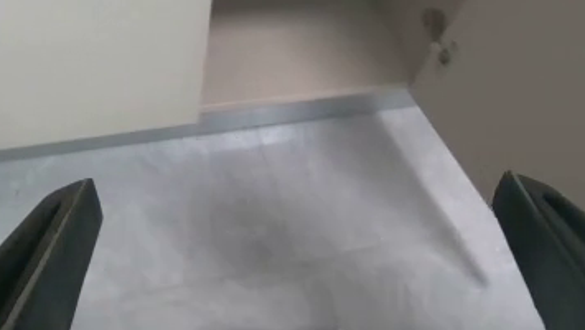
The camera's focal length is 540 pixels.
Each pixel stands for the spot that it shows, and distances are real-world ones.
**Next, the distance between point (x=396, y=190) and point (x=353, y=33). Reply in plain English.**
approx 28.6 cm

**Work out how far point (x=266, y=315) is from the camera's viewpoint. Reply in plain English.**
81.3 cm, roughly.

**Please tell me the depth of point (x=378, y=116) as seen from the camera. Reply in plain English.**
The depth is 107.1 cm.

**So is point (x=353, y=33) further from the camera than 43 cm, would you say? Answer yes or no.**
yes

